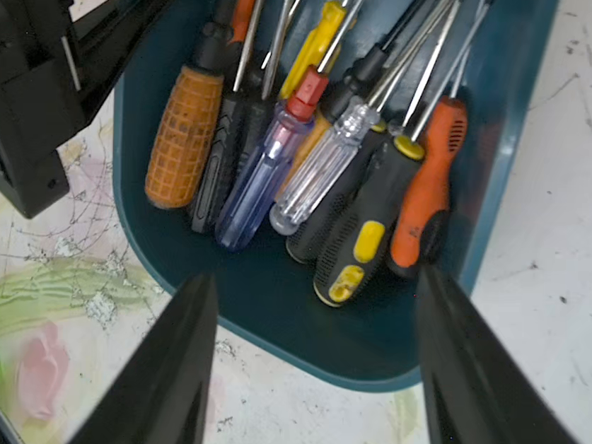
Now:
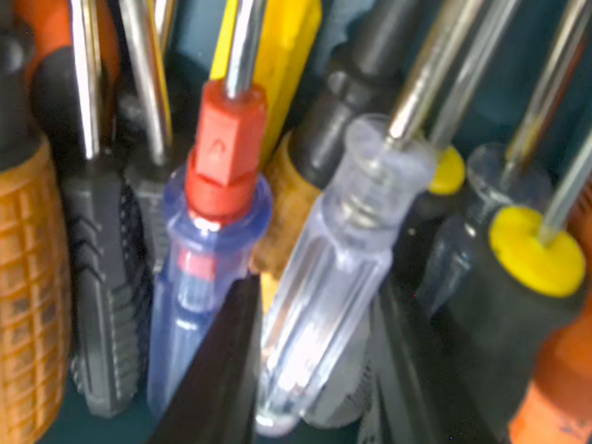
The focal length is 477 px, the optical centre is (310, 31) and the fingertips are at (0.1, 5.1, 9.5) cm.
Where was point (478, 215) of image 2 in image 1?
[389, 139]
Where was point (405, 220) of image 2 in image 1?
[363, 140]
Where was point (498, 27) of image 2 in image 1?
[407, 73]
